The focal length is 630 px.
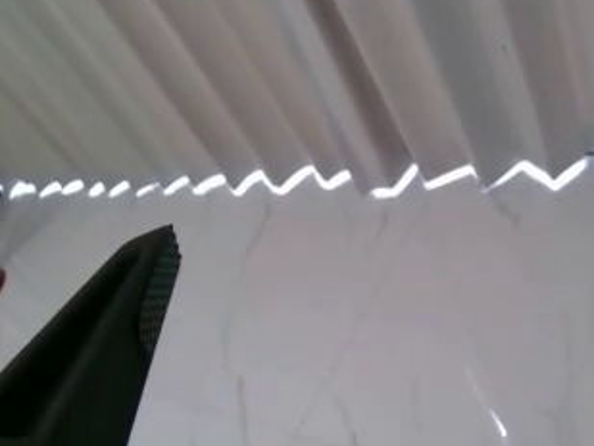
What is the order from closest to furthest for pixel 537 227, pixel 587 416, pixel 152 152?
pixel 587 416 → pixel 537 227 → pixel 152 152

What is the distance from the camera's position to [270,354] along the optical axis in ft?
4.945

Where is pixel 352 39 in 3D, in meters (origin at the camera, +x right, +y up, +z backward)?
(0.131, 0.422, -1.468)

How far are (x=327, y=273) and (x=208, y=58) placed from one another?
0.654m

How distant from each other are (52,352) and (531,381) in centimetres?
113.5

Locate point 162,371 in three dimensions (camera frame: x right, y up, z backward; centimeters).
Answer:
(-34.6, -38.9, -164.3)

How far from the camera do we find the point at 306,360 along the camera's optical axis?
144.6cm

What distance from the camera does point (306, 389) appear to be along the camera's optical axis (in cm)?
139.0

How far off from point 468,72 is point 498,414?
2.356 ft

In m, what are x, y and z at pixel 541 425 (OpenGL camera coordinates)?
(0.445, -0.371, -1.083)

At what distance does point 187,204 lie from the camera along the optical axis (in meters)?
2.096

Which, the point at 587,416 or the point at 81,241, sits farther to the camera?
the point at 81,241

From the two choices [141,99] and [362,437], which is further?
[141,99]

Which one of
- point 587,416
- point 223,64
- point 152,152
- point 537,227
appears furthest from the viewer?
point 152,152

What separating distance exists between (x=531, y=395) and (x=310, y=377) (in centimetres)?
49.7

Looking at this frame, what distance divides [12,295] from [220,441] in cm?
119.4

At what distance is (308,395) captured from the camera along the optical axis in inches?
54.13

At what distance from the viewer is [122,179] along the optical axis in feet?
7.834

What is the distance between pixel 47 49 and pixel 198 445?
4.195 feet

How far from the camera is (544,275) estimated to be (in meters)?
1.279

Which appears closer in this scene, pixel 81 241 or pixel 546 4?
pixel 546 4

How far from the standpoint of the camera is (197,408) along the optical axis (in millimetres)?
1504

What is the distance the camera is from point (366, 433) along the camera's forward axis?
1.244 metres
